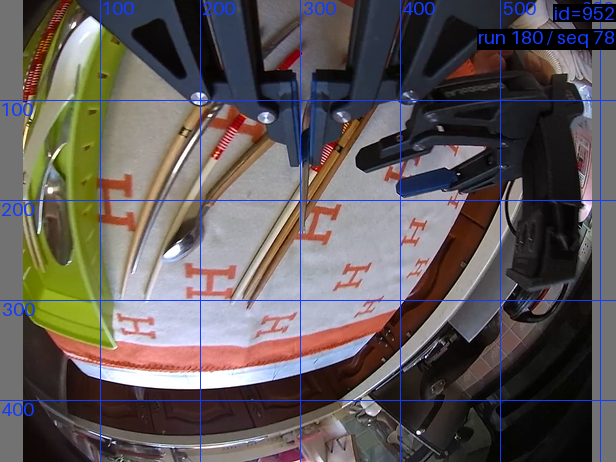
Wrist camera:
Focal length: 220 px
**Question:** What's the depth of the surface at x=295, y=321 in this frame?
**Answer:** 10.5 inches

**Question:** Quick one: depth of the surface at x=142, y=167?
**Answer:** 4.3 inches

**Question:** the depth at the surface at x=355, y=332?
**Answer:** 15.2 inches

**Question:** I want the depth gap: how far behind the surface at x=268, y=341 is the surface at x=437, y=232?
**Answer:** 2.4 inches

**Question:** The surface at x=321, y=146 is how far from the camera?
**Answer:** 4.1 inches

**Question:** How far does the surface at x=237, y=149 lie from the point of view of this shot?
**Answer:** 5.3 inches

